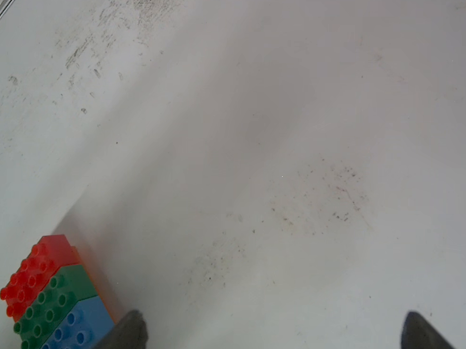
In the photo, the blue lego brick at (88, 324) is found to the left of the gripper.
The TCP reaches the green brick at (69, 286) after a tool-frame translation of 157 mm to the left, 116 mm down and 116 mm forward.
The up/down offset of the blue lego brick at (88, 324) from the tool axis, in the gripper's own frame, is 129 mm down.
